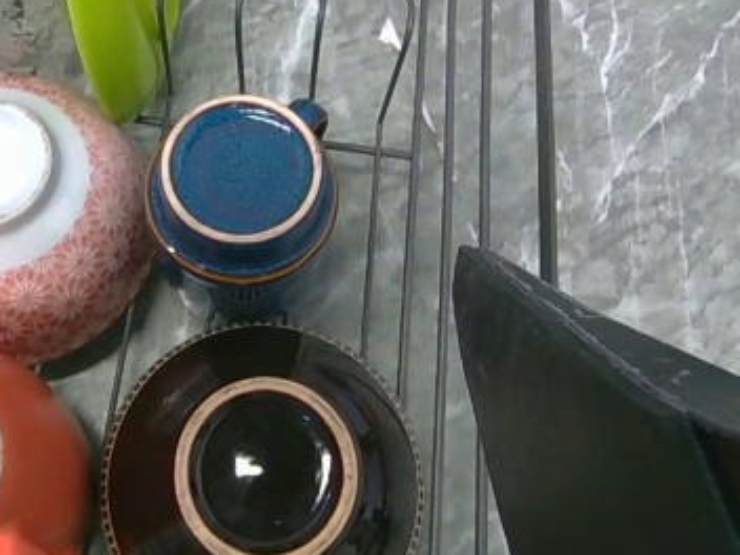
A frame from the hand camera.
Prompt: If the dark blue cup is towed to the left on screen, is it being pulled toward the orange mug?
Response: yes

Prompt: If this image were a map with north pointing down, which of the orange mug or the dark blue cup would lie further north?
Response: the orange mug

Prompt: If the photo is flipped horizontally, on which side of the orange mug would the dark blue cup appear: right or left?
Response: left

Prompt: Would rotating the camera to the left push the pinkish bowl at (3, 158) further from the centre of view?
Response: no

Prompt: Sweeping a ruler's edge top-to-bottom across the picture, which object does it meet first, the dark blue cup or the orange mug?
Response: the dark blue cup

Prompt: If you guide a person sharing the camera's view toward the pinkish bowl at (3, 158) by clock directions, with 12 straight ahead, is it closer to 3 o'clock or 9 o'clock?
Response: 9 o'clock

